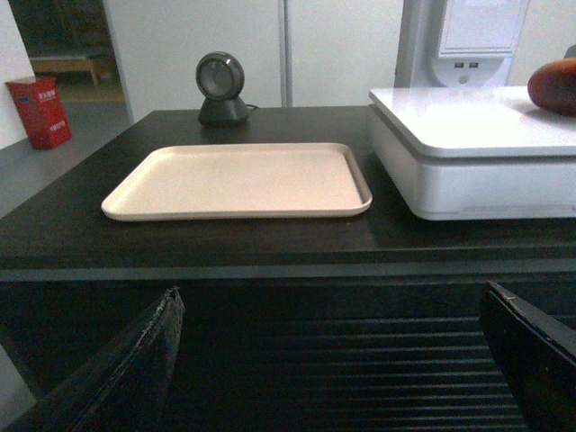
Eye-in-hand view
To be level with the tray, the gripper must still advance 37.0 centimeters.
